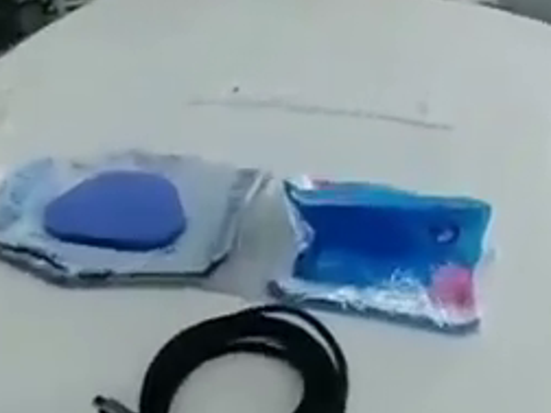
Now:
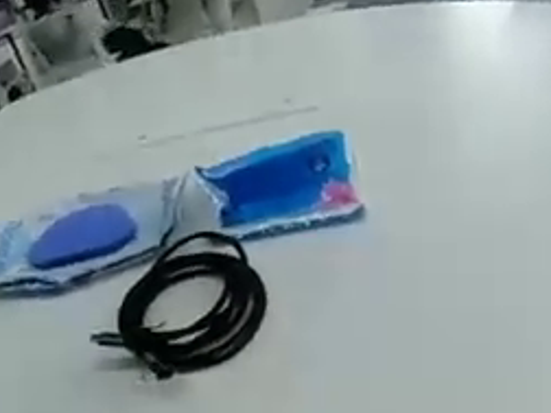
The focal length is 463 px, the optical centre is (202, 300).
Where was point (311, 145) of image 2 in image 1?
[445, 208]
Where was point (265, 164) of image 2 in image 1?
[378, 210]
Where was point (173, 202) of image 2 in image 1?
[241, 212]
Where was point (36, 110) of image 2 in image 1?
[132, 10]
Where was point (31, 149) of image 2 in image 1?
[109, 58]
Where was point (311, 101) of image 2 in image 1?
[450, 117]
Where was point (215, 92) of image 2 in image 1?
[338, 59]
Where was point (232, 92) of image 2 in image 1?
[359, 67]
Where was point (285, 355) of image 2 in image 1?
out of view
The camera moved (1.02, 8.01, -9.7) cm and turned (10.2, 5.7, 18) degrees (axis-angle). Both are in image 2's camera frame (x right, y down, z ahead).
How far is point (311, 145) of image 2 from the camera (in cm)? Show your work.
Same point in image 1: (445, 208)
Lens distortion: too large to triangulate
Depth by eye ≈ 35.0 cm
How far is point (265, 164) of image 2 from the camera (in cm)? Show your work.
Same point in image 1: (378, 210)
Lens distortion: too large to triangulate
Depth by eye ≈ 36.1 cm
